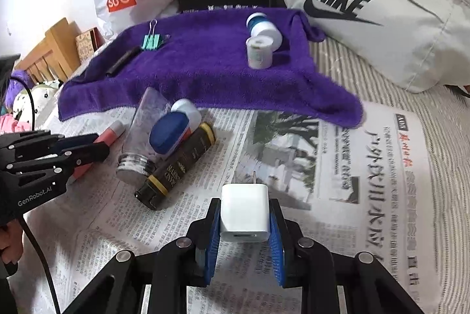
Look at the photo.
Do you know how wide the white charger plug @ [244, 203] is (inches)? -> 1.0 inches
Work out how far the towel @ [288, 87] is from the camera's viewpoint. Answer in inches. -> 6.1 inches
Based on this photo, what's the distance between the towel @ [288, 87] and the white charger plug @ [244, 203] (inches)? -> 4.0 inches
